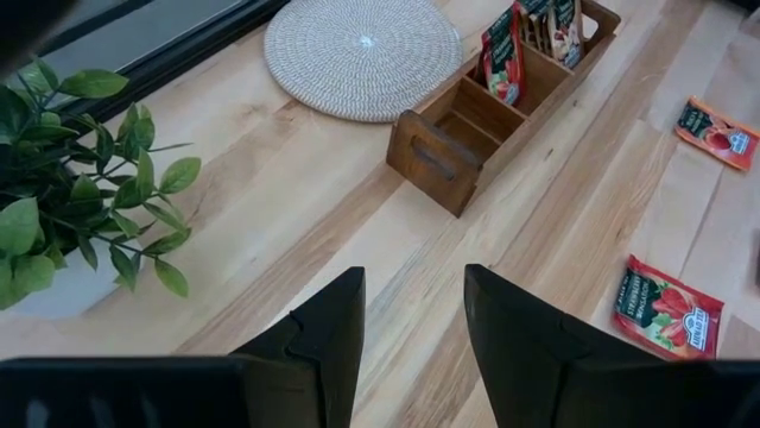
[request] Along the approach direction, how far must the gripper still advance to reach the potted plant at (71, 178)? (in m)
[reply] 0.094
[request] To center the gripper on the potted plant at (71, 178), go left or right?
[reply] left
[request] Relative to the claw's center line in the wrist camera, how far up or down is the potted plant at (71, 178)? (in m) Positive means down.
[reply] -0.007
